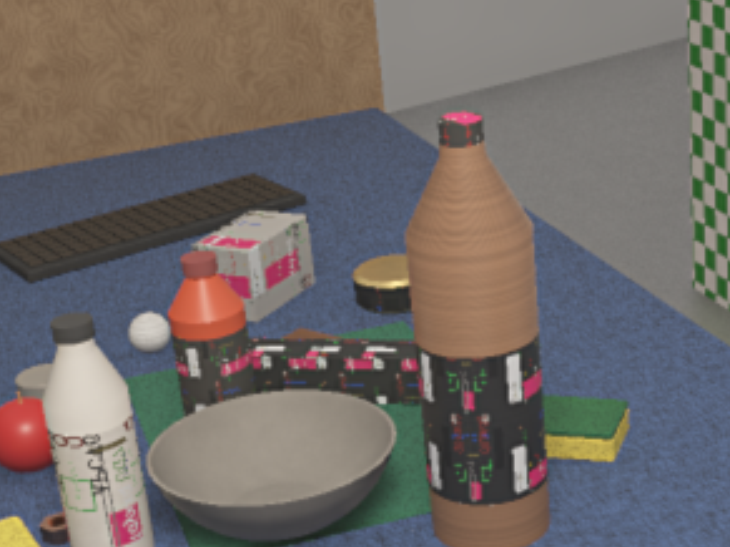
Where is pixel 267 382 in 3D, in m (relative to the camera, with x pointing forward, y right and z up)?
(1.415, -0.087, -0.097)

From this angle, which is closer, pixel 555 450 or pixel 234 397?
pixel 555 450

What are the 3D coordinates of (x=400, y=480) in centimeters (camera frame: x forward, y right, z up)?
(126.0, 2.8, -16.4)

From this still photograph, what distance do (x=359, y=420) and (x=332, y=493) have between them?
139mm

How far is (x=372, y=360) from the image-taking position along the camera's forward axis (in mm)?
1380

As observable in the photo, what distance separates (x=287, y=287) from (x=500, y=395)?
1.889ft

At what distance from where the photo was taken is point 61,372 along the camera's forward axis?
1.13 meters

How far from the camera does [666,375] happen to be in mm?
1394

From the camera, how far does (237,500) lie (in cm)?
124.7

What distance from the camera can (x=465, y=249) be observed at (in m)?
1.06

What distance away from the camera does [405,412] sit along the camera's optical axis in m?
1.37

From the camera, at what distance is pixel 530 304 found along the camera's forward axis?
109.6 centimetres

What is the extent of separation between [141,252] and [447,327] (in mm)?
818

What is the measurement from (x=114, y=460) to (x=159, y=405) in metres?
0.29

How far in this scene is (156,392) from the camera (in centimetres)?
146.5
